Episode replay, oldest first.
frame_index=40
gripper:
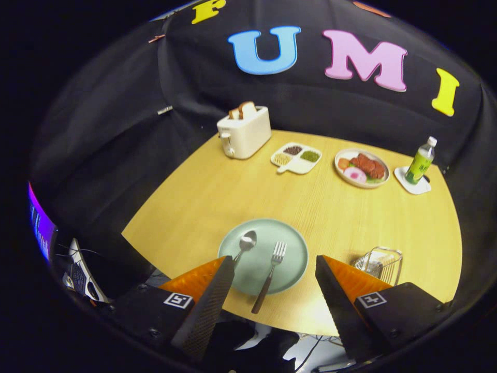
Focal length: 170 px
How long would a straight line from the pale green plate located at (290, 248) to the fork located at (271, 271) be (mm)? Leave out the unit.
77

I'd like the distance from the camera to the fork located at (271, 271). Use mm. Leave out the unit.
319

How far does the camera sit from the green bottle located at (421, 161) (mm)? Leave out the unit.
302

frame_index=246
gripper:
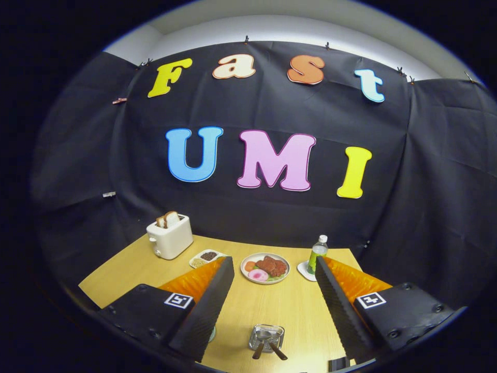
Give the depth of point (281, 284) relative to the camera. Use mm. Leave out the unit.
520

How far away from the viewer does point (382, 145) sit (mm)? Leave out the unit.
615

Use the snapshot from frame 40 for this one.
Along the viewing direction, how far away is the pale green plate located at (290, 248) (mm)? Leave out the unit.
353

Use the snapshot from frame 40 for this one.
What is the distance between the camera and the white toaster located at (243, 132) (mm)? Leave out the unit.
563

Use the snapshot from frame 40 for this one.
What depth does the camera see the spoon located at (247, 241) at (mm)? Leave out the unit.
383

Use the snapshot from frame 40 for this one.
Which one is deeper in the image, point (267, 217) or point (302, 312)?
point (267, 217)

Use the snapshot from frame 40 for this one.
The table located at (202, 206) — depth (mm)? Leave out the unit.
515

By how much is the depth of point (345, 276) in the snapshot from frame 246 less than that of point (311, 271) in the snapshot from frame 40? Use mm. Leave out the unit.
213

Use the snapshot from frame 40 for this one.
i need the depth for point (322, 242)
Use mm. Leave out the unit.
348

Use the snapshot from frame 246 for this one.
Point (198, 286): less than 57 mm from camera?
Nope

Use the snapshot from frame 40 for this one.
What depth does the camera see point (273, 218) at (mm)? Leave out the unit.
433

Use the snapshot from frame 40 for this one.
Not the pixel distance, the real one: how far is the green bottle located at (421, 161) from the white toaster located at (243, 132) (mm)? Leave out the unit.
602

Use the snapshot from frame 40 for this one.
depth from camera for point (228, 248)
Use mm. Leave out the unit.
376

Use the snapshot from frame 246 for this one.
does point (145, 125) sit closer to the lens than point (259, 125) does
Nope

